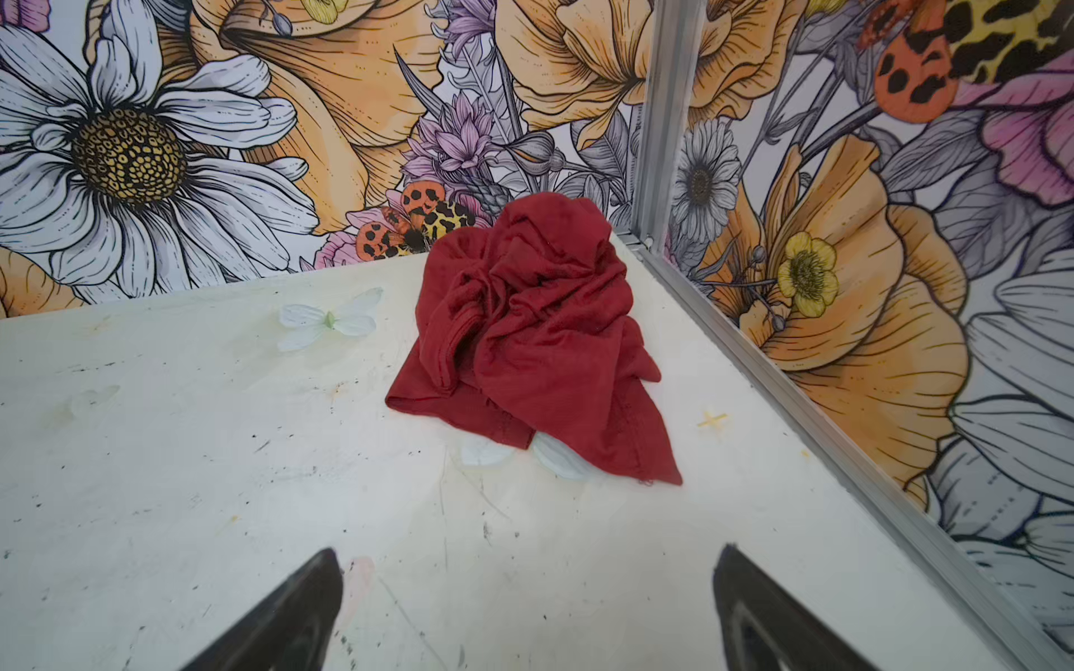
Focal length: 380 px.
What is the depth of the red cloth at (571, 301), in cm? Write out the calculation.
Physical size ≈ 16.1 cm
Opposite edges: (536, 430), (597, 208)
Apparent size = √((597 - 536)² + (430 - 208)²) = 230 px
Distance = focal length × physical size / apparent size = 380 × 16.1 / 230 = 26.6 cm
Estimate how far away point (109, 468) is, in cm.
26.0
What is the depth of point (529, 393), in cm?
25.1
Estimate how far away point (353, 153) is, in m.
0.418
